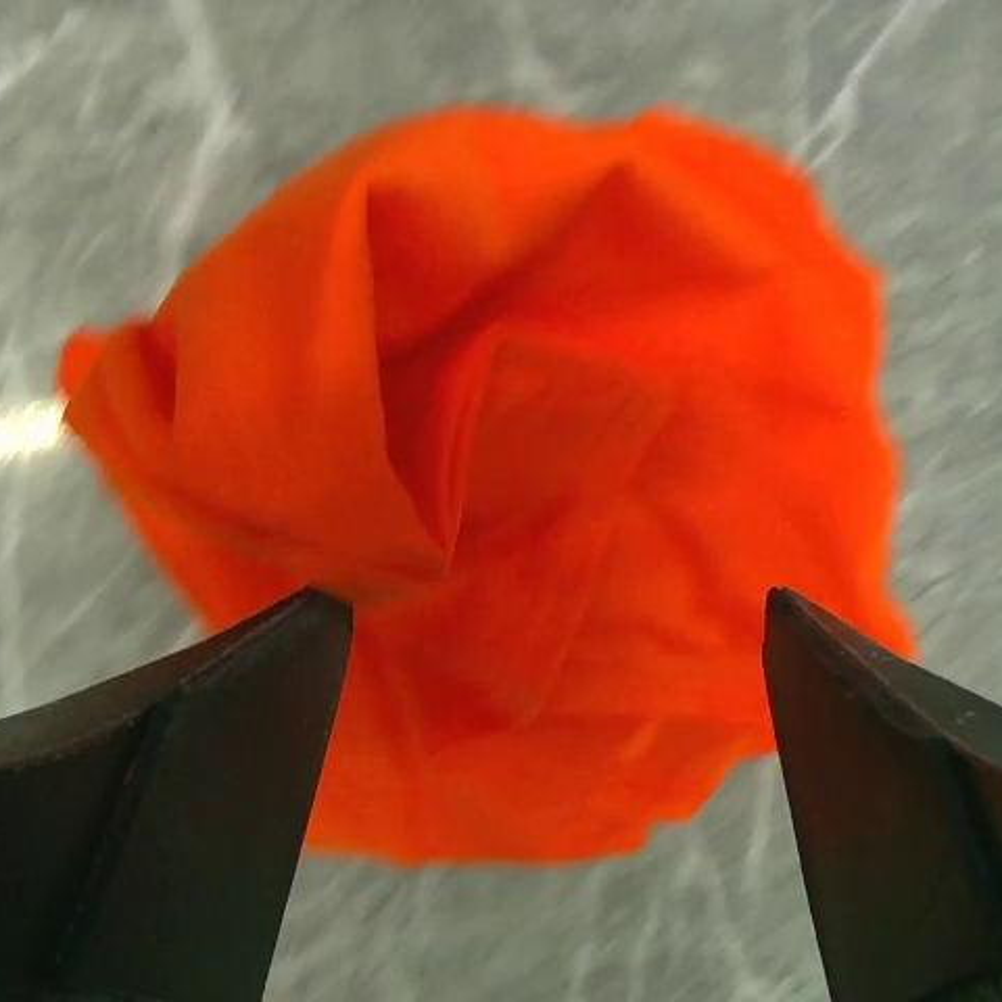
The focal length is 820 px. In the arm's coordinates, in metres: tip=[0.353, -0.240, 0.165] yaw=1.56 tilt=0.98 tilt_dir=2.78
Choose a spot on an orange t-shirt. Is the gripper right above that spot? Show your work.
Orange t-shirt: at (529, 460)
Where the gripper would land: (376, 561)
Error right in the image ≈ 0.038 m
Error up in the image ≈ 0.034 m
Image right, in the arm's axes = (cos(yaw), sin(yaw)) = (cos(1.56), sin(1.56)) = (0.011, 1.000)
Image up, in the arm's axes = (-sin(yaw), cos(yaw)) = (-1.000, 0.011)
Move = error right · image right + error up · image up = 0.038 · (0.011, 1.000) + 0.034 · (-1.000, 0.011) = (-0.034, 0.038) m
Target = tip + move = (0.353, -0.240) + (-0.034, 0.038) = (0.319, -0.202) m
Length of the move = √((-0.034)² + 0.038²) = 0.051 m
Lined up (within 0.02 m)? 0.051 ≥ 0.02, so no
